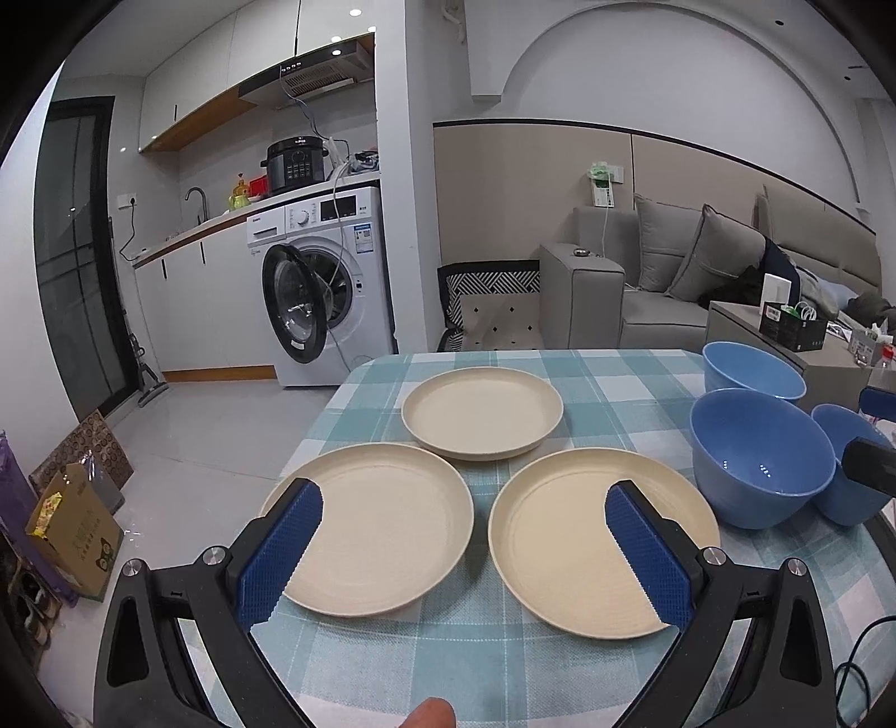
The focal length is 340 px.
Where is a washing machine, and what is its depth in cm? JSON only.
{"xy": [312, 284], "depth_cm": 103.4}
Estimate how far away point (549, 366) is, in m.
0.556
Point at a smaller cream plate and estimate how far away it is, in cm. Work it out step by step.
Position in the image: (477, 413)
Edges: (401, 413), (562, 413)
Size in pixels = 562 - 401 = 161 px
Physical size ~ 19.6 cm
Depth = focal length * physical size / size in pixels = 340 * 19.6 / 161 = 41.4 cm
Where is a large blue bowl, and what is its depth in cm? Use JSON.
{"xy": [732, 365], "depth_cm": 39.8}
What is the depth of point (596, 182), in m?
1.402
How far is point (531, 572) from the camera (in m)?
0.232
